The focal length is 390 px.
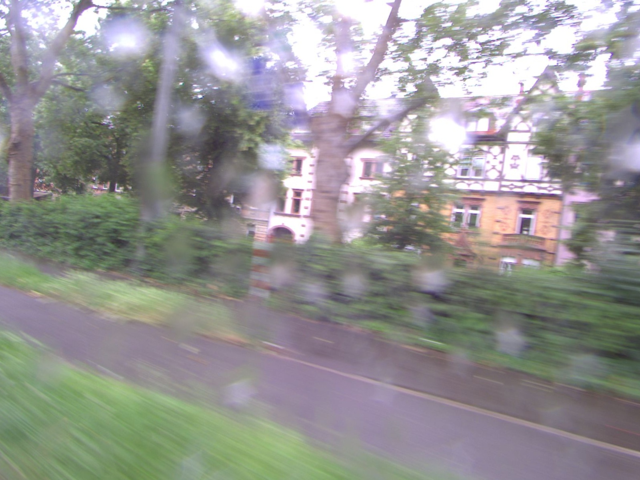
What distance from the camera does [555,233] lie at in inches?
1052

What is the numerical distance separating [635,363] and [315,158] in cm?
578

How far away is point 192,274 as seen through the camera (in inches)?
356

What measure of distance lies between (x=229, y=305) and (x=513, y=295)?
495cm

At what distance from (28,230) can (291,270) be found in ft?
34.3

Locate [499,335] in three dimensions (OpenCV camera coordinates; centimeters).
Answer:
(251, 129, 548)

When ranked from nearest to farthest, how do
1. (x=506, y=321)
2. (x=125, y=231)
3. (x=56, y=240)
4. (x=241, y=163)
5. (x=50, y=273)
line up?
(x=506, y=321) < (x=50, y=273) < (x=125, y=231) < (x=56, y=240) < (x=241, y=163)

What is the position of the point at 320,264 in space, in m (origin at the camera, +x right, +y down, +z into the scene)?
(0.01, 0.42, 7.12)

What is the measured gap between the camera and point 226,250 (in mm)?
8513

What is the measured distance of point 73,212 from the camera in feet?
37.0

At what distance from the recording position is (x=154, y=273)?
9.61m

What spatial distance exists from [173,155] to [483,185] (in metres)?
21.4

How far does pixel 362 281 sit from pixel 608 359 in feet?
11.4

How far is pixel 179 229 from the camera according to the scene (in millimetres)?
9335

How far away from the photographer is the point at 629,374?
478 centimetres

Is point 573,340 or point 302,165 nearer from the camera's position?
point 573,340

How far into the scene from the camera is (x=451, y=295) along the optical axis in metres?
6.86

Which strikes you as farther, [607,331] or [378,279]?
[378,279]

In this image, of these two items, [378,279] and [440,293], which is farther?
[378,279]

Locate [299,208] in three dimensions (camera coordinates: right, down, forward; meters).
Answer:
(-1.88, -2.83, 36.74)

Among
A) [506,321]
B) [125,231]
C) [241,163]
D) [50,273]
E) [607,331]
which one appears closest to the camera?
[607,331]

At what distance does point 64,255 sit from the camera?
11674 mm

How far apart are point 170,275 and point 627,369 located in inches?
338
